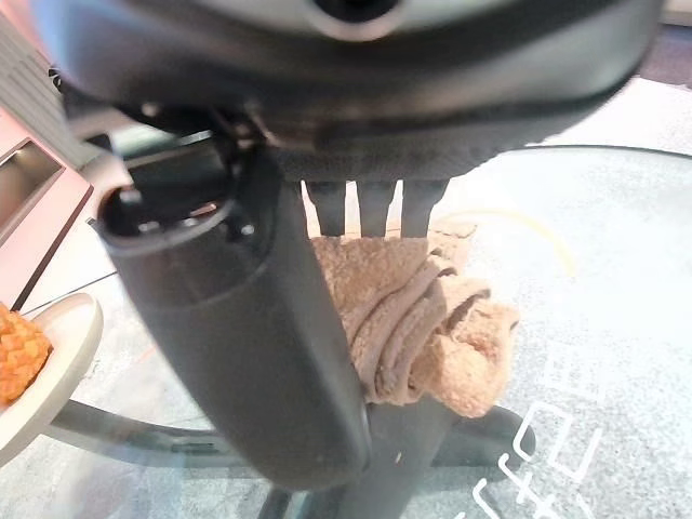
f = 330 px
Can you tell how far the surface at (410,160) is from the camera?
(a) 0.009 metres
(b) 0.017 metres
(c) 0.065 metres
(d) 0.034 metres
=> (c)
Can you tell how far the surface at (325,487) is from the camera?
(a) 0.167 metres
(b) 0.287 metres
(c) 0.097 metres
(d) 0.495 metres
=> (c)
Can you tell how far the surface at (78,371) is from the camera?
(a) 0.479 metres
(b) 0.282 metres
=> (b)
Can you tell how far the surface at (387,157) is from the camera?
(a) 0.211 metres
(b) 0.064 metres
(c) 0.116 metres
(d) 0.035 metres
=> (b)
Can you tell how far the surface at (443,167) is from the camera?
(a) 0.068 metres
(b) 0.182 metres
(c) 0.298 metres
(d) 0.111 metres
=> (a)
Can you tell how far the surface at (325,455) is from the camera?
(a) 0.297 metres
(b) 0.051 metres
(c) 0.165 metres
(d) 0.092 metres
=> (d)
